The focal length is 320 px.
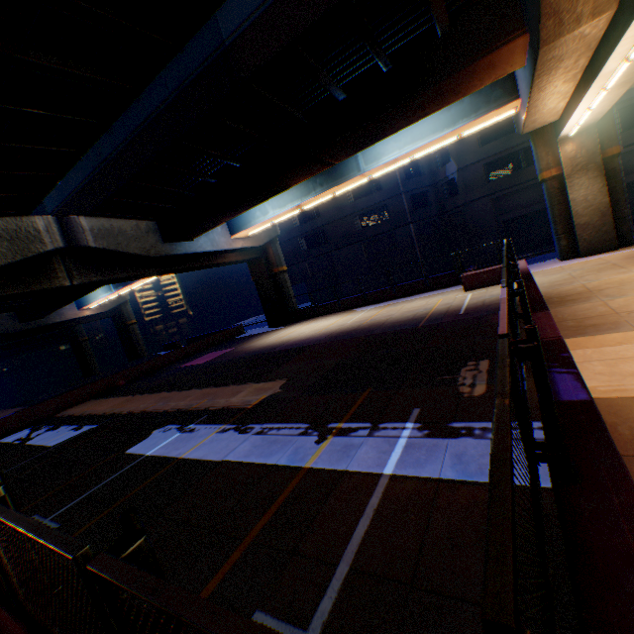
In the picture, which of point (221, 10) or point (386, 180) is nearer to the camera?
point (221, 10)

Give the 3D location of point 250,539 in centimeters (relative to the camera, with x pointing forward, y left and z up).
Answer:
(429, 90, -301)

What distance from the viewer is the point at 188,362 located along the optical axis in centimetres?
2334

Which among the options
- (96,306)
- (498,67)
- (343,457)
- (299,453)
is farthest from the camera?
(96,306)

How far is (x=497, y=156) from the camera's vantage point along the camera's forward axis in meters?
26.5

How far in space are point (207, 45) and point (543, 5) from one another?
342 inches

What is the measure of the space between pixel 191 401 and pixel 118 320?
1426 inches

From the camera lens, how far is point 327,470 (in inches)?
208

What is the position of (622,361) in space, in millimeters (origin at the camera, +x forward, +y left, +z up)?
(5828, -5619, -810)

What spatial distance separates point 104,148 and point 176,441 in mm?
12354

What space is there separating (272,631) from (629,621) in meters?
1.99

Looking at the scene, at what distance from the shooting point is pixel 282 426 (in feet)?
24.6

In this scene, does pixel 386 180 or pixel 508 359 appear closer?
pixel 508 359

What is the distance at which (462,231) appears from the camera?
98.9ft

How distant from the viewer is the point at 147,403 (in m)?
14.1

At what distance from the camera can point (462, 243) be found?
102 ft

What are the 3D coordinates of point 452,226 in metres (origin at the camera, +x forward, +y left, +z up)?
(31.62, -13.49, 9.04)

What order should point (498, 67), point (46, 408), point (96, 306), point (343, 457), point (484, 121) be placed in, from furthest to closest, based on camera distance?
point (96, 306), point (46, 408), point (484, 121), point (498, 67), point (343, 457)

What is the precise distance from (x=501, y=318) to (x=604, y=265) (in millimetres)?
14945

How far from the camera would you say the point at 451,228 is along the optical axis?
104ft

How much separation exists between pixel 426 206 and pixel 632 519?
34.0m

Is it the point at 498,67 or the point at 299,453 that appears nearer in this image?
the point at 299,453

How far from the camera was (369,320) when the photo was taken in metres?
17.6
